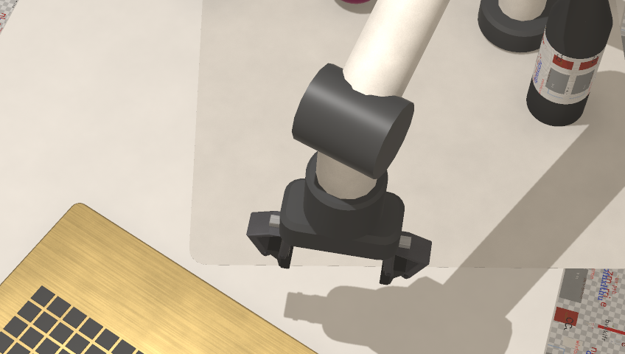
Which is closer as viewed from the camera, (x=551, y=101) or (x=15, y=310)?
(x=15, y=310)

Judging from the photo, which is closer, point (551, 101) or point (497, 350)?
point (497, 350)

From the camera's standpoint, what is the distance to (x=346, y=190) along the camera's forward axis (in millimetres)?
1045

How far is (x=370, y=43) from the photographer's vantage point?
98.9cm

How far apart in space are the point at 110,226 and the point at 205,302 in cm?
12.3

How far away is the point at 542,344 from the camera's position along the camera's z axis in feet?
4.09

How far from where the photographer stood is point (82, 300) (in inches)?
49.06

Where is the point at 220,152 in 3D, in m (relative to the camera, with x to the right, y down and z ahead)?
(-0.093, -0.025, 1.349)

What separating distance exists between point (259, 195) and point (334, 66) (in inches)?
13.40

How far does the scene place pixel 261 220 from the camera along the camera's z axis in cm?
115.2

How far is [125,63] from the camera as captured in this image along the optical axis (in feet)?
4.61

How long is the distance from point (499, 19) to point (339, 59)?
0.17 m

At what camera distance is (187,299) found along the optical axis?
1249 millimetres

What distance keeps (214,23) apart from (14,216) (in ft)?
0.99

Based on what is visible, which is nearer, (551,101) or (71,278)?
(71,278)

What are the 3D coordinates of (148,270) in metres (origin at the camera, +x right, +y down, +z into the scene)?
(-0.154, 0.087, 1.264)

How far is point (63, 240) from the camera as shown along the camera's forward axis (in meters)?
1.28

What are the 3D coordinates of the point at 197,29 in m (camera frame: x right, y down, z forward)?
(-0.122, -0.157, 1.429)

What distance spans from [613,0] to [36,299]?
2.270 feet

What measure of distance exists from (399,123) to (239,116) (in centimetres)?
40.4

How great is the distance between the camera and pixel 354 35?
1.43 meters
